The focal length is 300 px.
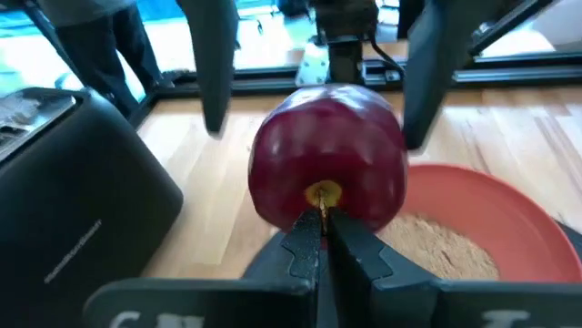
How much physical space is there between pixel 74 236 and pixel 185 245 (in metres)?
0.122

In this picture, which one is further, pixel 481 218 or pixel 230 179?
pixel 230 179

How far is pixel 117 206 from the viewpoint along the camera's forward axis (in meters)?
0.272

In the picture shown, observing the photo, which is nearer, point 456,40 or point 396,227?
point 456,40

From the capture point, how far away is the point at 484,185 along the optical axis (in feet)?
0.982

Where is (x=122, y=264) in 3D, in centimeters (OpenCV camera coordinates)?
(-16.7, 9.5, 28.5)

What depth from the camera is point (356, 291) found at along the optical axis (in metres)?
0.067

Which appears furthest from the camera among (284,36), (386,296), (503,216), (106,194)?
(284,36)

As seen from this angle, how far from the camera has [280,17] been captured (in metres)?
2.971

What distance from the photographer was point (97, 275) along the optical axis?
262 millimetres

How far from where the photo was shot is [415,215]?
304 millimetres

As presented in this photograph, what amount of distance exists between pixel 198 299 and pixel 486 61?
558 millimetres

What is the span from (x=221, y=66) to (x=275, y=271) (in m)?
0.084

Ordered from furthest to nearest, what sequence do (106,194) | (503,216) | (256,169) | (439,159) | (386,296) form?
1. (439,159)
2. (503,216)
3. (106,194)
4. (256,169)
5. (386,296)

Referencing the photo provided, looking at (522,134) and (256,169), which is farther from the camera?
(522,134)

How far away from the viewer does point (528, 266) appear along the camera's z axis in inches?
10.13

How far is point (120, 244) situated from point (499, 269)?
1.157 ft

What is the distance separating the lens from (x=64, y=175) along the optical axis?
227 millimetres

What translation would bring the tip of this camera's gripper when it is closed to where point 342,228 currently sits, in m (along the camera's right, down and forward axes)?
(0.004, -0.001, -0.023)

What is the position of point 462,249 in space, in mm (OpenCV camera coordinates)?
(157, 76, 271)

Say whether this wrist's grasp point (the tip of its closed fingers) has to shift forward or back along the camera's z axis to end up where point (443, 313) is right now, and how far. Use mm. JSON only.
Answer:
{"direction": "back", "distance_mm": 74}

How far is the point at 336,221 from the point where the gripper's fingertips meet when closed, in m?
0.019

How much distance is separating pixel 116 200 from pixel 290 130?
23.7 centimetres

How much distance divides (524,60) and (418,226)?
35.2 cm

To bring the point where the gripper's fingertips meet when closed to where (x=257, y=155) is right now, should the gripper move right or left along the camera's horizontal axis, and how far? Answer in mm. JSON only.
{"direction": "left", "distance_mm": 24}

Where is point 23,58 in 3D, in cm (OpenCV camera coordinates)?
(-281.8, -112.4, 303.6)

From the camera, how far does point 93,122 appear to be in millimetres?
246
